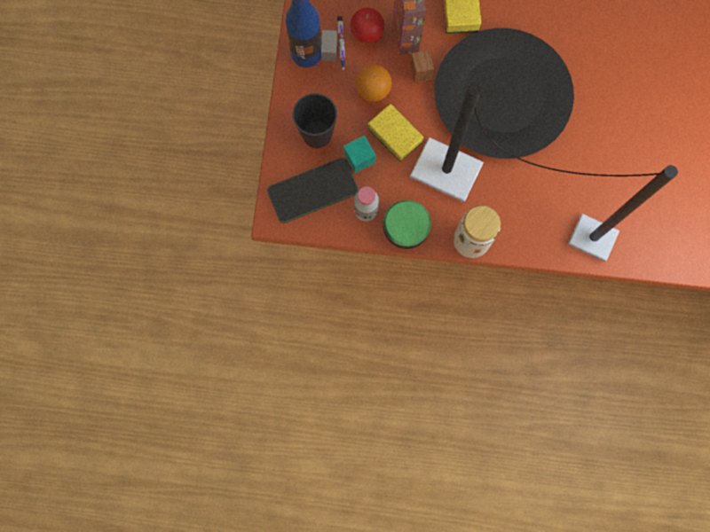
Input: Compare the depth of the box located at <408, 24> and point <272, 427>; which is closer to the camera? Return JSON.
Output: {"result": "box located at <408, 24>"}
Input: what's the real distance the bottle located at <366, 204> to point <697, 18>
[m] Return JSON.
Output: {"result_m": 0.76}
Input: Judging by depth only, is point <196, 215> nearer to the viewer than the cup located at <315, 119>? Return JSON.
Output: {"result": false}
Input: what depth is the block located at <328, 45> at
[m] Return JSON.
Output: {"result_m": 1.60}
